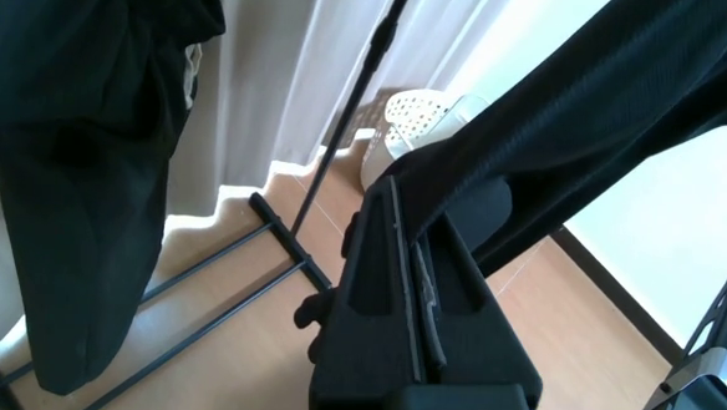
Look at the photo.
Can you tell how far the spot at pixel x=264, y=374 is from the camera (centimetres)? Approximately 109.6cm.
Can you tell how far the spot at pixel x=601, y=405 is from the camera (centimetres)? Approximately 140.7cm.
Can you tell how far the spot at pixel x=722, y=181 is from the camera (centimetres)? Approximately 125.8cm.
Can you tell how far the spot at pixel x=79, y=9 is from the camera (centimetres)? Approximately 20.6cm.
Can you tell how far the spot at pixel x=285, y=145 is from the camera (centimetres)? Approximately 131.9cm.
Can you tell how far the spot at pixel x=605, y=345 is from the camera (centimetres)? Approximately 155.5cm.
